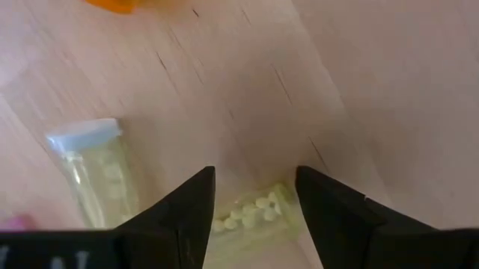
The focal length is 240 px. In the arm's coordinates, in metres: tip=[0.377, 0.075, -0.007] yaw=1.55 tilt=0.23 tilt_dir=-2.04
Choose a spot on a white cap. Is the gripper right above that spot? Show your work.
White cap: at (78, 135)
Where the gripper would land: (263, 173)
Gap right in the picture ≈ -0.068 m
Gap up in the picture ≈ 0.022 m
Picture right, in the arm's axes = (cos(yaw), sin(yaw)) = (cos(1.55), sin(1.55)) = (0.021, 1.000)
Picture up, in the arm's axes = (-sin(yaw), cos(yaw)) = (-1.000, 0.021)
Move = gap right × picture right + gap up × picture up = -0.068 × (0.021, 1.000) + 0.022 × (-1.000, 0.021) = (-0.023, -0.068) m
Target = tip + move = (0.377, 0.075) + (-0.023, -0.068) = (0.354, 0.007) m
Length of the move = √((-0.023)² + (-0.068)²) = 0.072 m
Lined up (within 0.02 m)? 0.072 ≥ 0.02, so no
